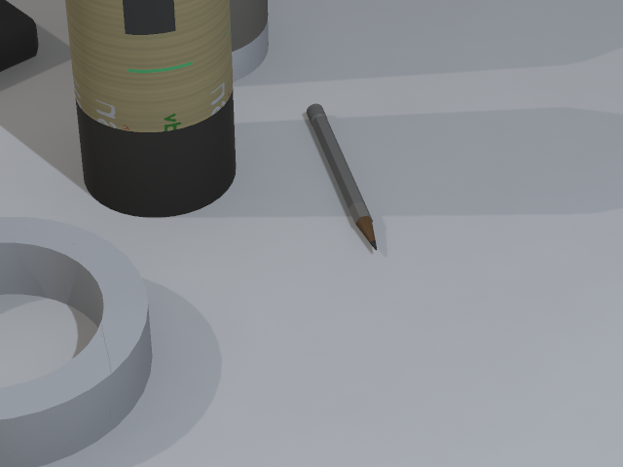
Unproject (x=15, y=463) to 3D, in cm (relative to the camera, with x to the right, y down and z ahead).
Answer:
(-9.6, 7.5, 61.9)

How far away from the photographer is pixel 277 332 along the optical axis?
67.5 cm

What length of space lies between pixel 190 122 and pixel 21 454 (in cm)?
15.0

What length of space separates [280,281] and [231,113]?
72 mm

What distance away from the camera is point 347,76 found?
80.1 centimetres

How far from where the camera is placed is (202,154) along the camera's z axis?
0.72 metres

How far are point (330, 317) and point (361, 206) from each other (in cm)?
5.8

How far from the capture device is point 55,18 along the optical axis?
2.749ft

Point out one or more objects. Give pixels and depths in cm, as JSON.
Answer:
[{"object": "pencil", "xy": [342, 172], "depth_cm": 73.7}]

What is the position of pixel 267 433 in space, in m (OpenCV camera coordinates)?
(-0.015, 0.067, 0.635)

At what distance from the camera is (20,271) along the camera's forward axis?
68.5 centimetres

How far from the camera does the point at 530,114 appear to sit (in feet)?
2.55

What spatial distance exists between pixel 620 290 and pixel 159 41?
7.44 inches

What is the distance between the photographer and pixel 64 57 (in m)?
0.81

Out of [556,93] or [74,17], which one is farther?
[556,93]

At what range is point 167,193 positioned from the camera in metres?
0.72

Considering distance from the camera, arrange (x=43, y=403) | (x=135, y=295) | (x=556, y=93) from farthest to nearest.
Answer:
(x=556, y=93) > (x=135, y=295) > (x=43, y=403)

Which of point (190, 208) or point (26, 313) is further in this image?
point (190, 208)
